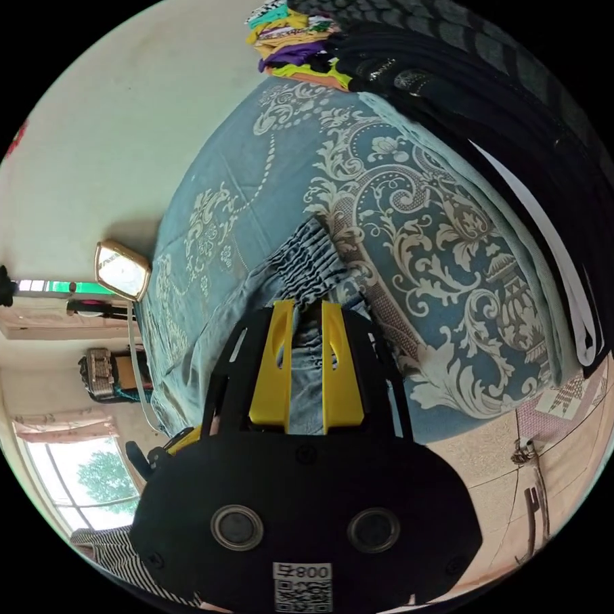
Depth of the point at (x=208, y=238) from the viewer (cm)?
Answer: 50.3
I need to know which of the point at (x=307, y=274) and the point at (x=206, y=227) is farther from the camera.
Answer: point at (x=206, y=227)
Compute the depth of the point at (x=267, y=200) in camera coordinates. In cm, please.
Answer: 35.3
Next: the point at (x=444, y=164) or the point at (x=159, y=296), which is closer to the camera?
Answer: point at (x=444, y=164)
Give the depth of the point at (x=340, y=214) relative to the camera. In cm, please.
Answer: 25.9
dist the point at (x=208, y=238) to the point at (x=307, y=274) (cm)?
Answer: 40.9
